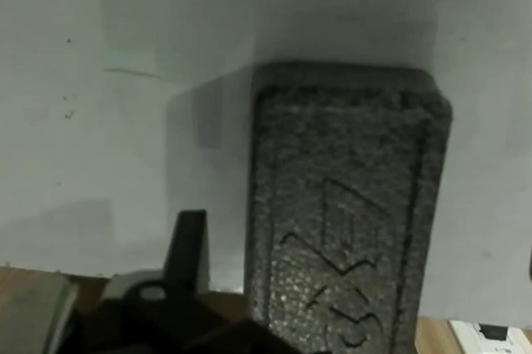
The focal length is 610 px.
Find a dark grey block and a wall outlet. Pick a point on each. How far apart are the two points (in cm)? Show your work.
Dark grey block: at (352, 120), depth ≈ 15.2 cm
Wall outlet: at (497, 346), depth ≈ 65.7 cm
Offset across the image ≈ 30.5 cm
Depth offset = 65.7 - 15.2 = 50.5 cm
Total distance = √(offset across the image² + depth offset²) = √(30.5² + 50.5²) = 59.0 cm
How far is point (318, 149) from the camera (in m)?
0.154
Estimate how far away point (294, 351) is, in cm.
9.1
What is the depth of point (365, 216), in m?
0.159
